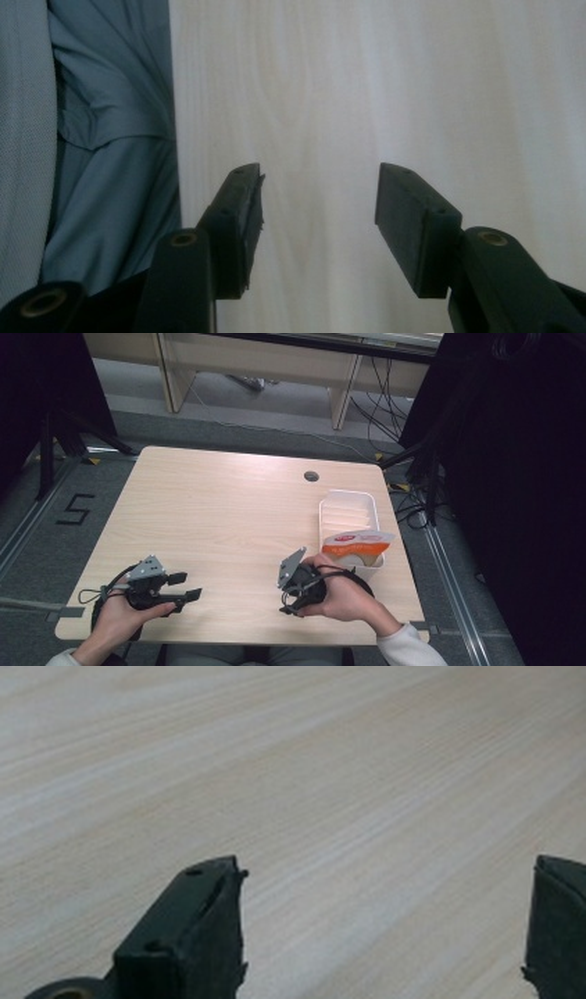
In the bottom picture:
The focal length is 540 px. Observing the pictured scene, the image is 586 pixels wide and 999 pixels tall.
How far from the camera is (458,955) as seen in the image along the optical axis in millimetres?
156

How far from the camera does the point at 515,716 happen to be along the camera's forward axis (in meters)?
0.249

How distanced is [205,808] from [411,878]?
7.0cm

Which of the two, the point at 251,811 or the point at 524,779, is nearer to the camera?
the point at 251,811

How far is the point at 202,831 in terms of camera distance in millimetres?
169

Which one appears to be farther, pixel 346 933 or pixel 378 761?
pixel 378 761

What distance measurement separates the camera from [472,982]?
5.95 inches

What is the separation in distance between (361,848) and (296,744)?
0.052 meters

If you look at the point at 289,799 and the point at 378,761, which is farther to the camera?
the point at 378,761

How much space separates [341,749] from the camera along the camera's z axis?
20.8 centimetres

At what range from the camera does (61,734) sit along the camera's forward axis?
185 mm

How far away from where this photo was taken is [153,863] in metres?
0.158

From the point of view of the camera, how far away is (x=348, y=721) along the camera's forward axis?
220 millimetres

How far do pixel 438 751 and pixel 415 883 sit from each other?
2.85 inches

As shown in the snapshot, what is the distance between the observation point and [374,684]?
242mm

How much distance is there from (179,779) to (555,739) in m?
0.173

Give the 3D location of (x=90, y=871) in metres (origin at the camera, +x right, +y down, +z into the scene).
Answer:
(-0.055, 0.011, 0.153)

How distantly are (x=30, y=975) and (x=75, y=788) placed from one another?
62mm

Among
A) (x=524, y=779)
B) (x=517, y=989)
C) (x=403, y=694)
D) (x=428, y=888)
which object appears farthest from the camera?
(x=403, y=694)

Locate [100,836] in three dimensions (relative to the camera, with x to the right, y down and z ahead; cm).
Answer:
(-5.5, 0.1, 16.1)

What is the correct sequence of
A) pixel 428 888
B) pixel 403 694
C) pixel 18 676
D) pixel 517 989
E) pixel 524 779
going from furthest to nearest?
pixel 403 694
pixel 524 779
pixel 18 676
pixel 428 888
pixel 517 989

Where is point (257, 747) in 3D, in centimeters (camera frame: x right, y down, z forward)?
(-1.3, -3.1, 20.0)

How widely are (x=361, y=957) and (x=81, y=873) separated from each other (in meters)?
0.081
